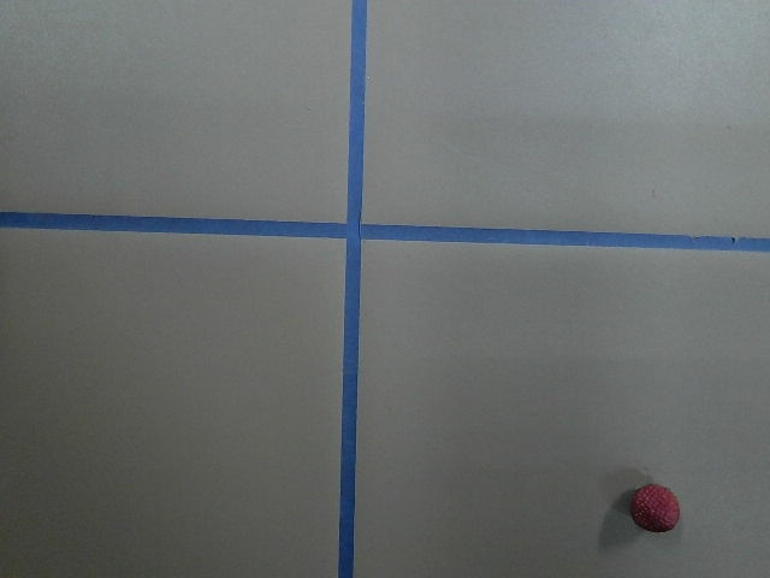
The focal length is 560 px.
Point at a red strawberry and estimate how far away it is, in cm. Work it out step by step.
Position in the image: (653, 505)
Edges: (655, 484), (655, 531)
Size in the image = 531 − 484 = 47 px
Actual size ≈ 2.9 cm
Distance = focal length × actual size / size in the image = 560 × 2.9 / 47 = 34.6 cm
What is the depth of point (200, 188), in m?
0.359
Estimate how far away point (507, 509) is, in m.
0.378
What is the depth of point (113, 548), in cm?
35.8
